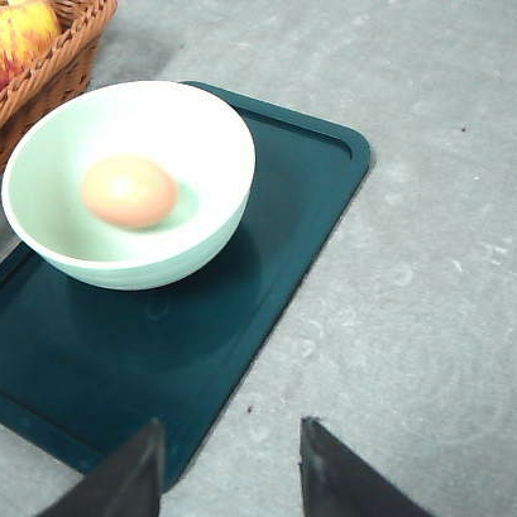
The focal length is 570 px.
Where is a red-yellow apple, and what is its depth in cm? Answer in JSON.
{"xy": [0, 34], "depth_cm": 35.7}
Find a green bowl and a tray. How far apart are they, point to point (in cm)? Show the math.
Green bowl: at (177, 125), depth ≈ 33.6 cm
Tray: at (68, 360), depth ≈ 30.7 cm
Offset across the image ≈ 14.6 cm
Depth offset = 33.6 - 30.7 = 2.9 cm
Distance = √(offset across the image² + depth offset²) = √(14.6² + 2.9²) = 14.9 cm
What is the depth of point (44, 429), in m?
0.283
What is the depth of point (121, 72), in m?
0.439
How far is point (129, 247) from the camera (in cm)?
33.7
